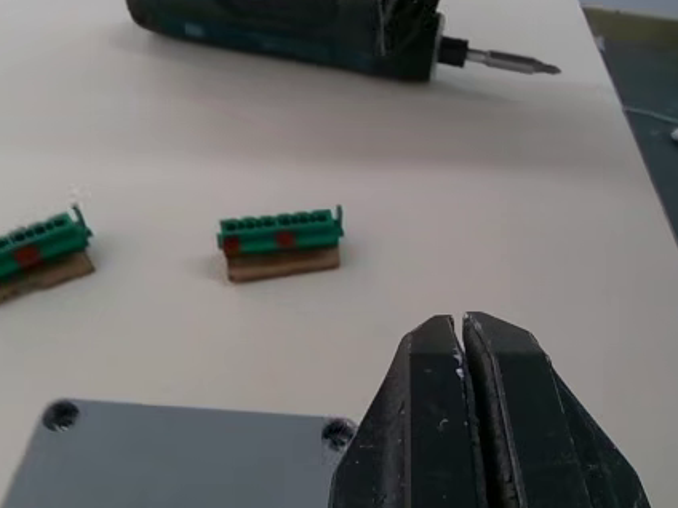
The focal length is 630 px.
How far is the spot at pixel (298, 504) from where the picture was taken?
0.120 m.
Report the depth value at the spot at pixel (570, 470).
0.059 m.
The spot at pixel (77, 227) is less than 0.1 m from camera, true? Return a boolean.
False
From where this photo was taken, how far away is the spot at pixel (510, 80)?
0.328 m.
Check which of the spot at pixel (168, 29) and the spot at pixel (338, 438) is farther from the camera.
The spot at pixel (168, 29).
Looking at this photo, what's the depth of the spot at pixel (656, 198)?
0.268 m.
